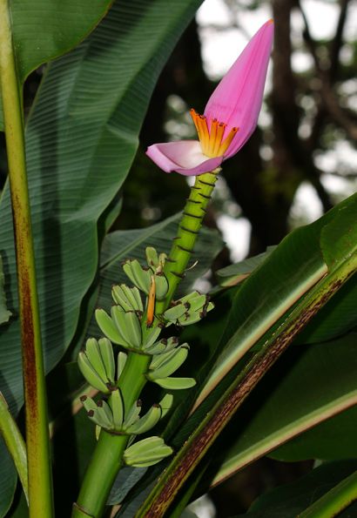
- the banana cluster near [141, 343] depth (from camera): 51.2 in.
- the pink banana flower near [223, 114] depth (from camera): 49.9 in.
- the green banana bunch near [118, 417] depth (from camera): 51.0 in.
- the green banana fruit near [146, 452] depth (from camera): 52.5 in.
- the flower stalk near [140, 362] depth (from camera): 51.7 in.
